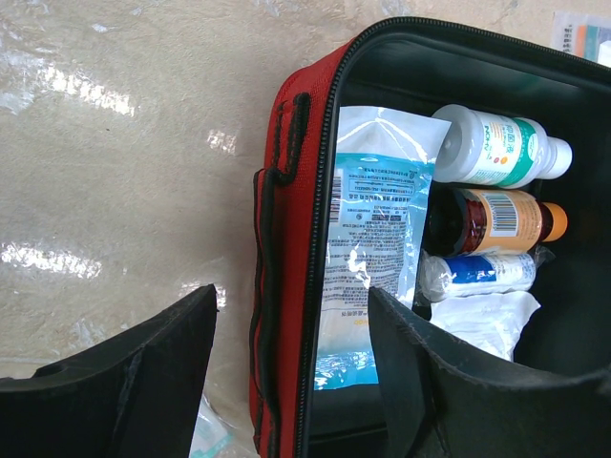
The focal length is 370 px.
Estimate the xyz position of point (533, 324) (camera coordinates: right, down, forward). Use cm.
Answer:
(17.3, 7.3, 28.8)

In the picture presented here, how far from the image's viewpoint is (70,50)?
0.574ft

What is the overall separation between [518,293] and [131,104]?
0.27 meters

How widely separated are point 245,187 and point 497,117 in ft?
0.50

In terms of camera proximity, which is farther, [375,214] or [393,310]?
[375,214]

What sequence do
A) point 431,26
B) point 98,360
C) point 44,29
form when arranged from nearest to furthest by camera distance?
point 98,360, point 431,26, point 44,29

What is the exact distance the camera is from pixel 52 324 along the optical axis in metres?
0.19

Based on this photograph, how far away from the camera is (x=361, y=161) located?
0.21m

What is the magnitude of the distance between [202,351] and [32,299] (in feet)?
0.40

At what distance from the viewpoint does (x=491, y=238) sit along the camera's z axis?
0.731ft

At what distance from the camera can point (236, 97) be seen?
0.21m

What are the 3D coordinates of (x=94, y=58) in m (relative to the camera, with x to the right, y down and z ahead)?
(-0.106, -0.085, 0.179)

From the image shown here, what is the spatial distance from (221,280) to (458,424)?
177 mm

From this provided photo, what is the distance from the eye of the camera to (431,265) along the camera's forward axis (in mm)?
237

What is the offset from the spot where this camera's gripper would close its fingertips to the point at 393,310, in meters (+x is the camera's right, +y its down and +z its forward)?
(0.033, 0.000, -0.035)

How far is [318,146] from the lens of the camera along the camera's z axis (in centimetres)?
14.0

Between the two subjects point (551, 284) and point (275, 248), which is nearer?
point (275, 248)

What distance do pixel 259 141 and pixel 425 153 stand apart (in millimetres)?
98

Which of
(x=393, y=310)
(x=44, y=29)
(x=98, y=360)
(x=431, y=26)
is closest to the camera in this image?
(x=98, y=360)

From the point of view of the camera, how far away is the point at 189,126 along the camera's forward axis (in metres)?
0.20

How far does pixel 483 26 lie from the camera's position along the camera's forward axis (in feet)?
0.84

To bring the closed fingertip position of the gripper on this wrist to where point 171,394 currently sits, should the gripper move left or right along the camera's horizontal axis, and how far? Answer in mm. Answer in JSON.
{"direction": "left", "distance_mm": 29}

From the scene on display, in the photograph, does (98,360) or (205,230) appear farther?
(205,230)

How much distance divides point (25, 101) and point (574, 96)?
0.927ft

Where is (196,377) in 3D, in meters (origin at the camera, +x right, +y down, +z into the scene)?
(-0.037, 0.047, 0.119)

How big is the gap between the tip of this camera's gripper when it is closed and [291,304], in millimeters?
13

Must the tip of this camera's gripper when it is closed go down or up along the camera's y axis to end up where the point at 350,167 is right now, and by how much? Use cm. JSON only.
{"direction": "up", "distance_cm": 6.0}
